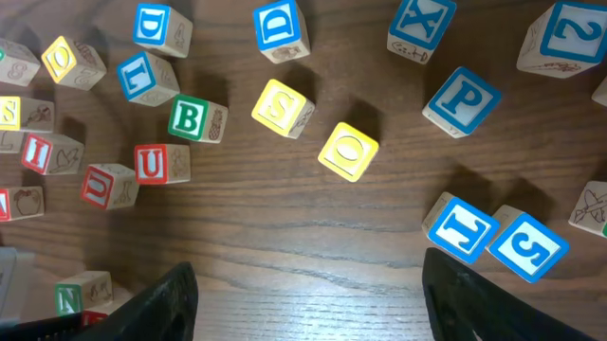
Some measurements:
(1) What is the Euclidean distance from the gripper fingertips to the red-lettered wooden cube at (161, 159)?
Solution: 17.8cm
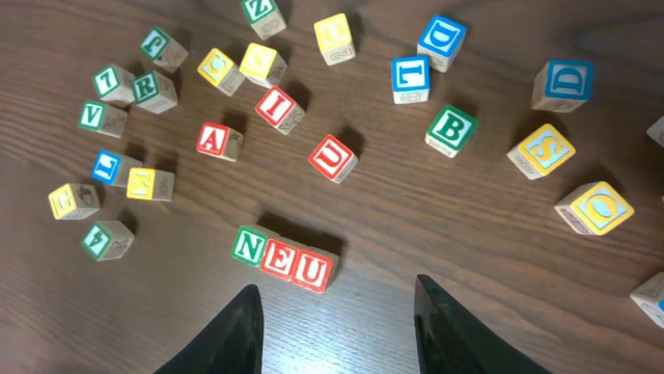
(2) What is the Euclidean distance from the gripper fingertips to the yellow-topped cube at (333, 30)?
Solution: 27.1cm
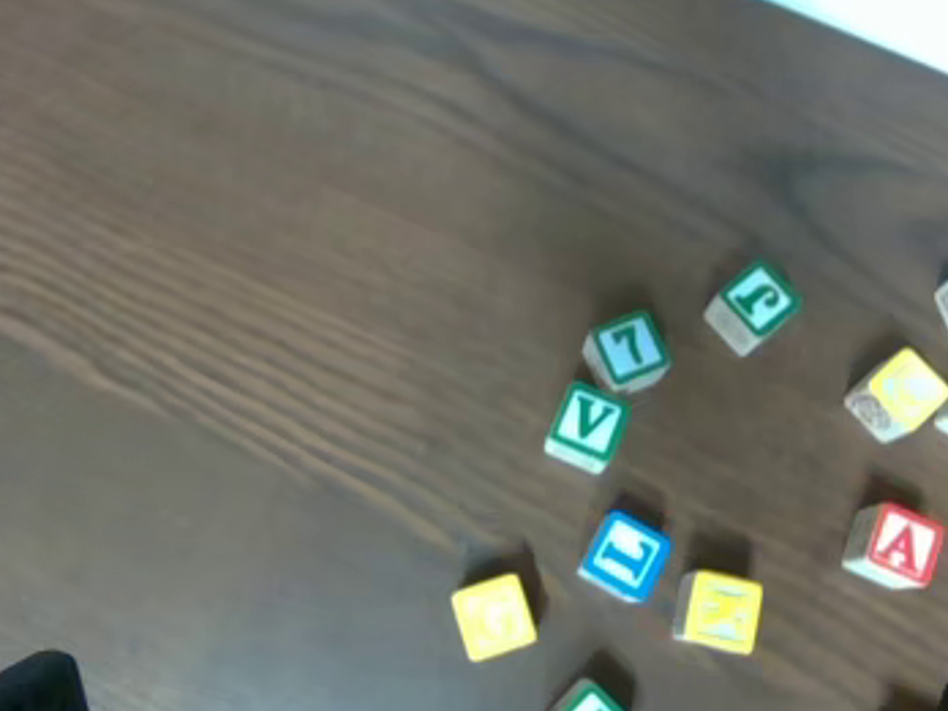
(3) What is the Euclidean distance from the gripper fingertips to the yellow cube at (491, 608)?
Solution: 29.2cm
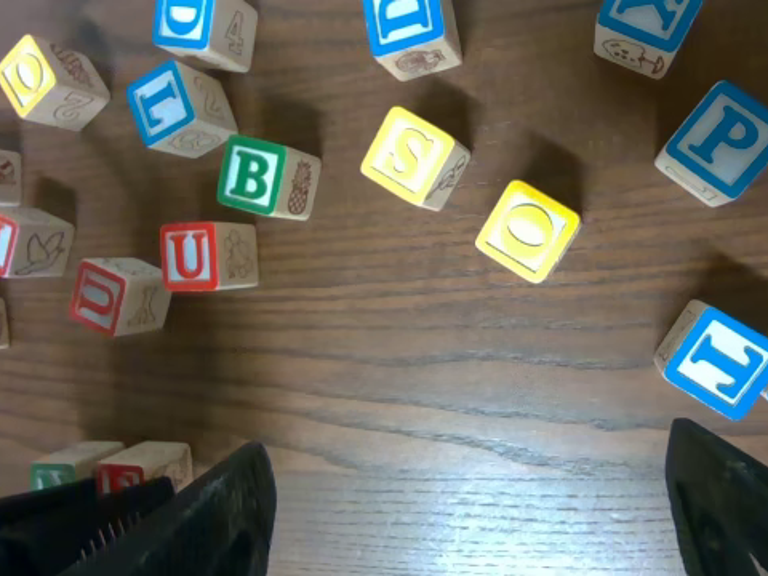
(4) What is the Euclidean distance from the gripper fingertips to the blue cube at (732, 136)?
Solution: 14.8cm
